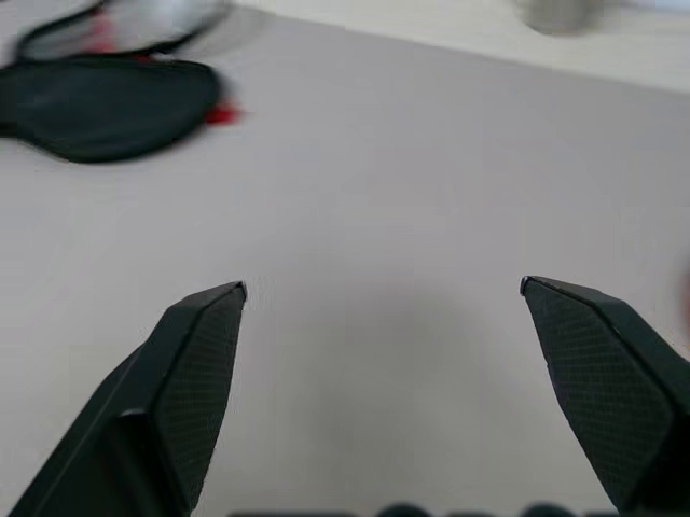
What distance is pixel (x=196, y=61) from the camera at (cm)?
43.7
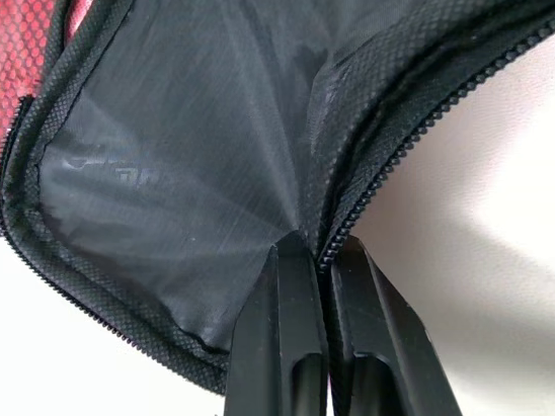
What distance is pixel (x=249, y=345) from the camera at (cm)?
6.2
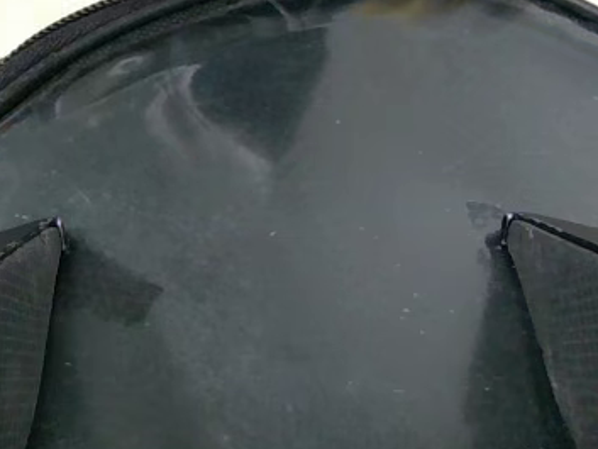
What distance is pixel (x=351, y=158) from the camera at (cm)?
11.4
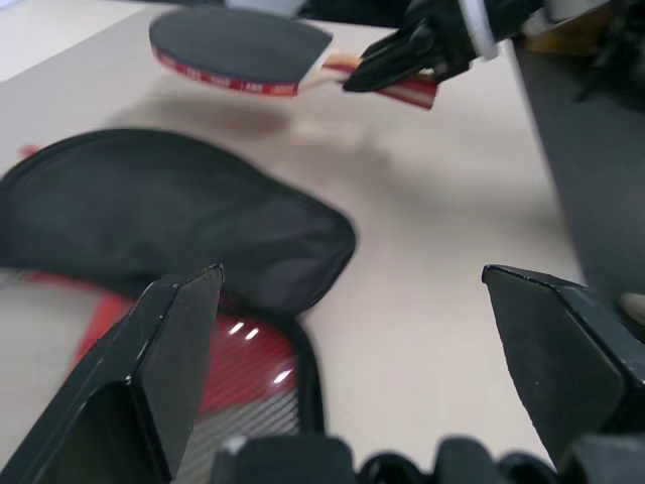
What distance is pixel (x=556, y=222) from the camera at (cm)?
30.5
